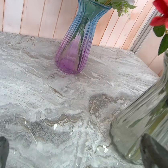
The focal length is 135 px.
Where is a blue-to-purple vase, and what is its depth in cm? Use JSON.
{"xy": [76, 35], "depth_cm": 38.3}
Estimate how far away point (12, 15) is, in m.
0.499
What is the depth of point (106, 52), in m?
0.669
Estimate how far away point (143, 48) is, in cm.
80.8
